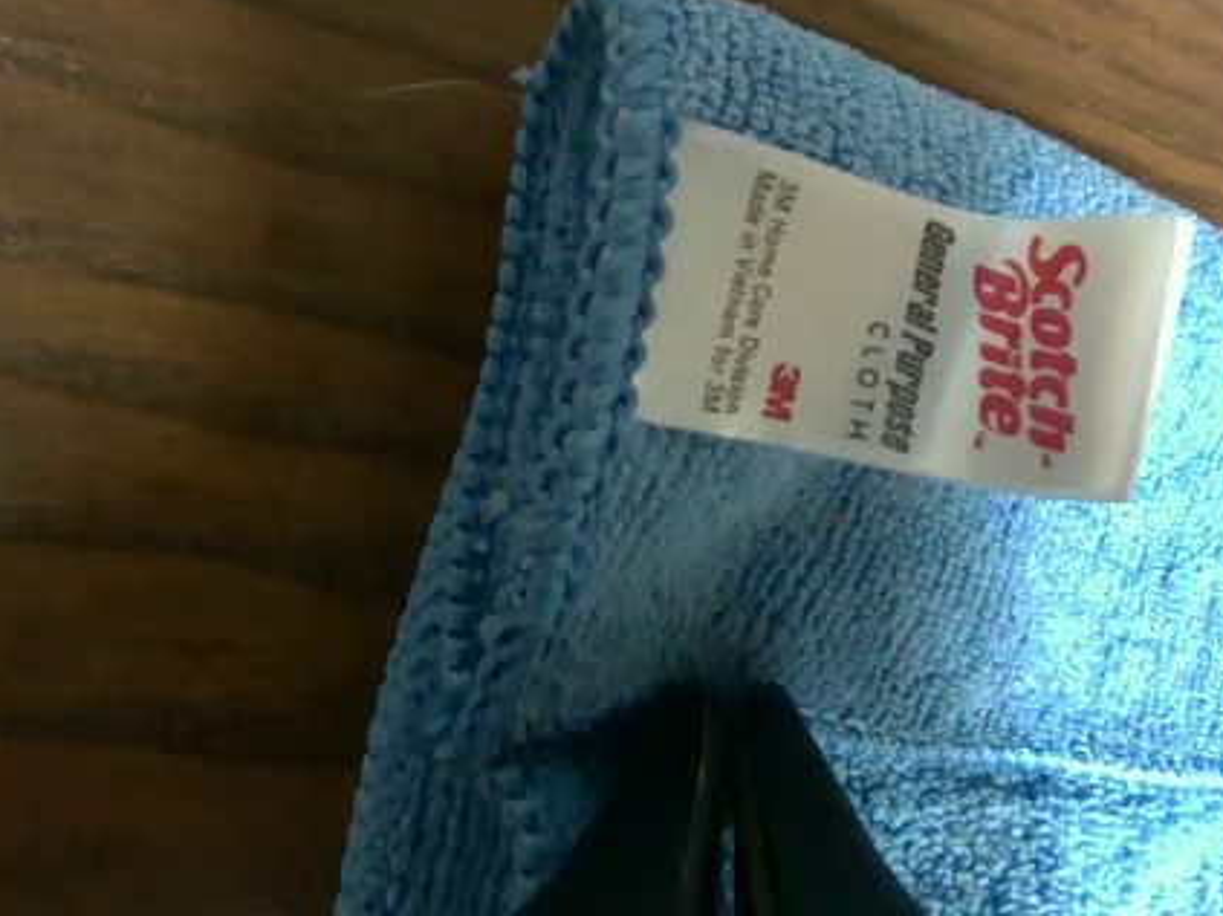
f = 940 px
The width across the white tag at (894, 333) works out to 2.5 centimetres.
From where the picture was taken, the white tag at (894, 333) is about 8.6 centimetres away.
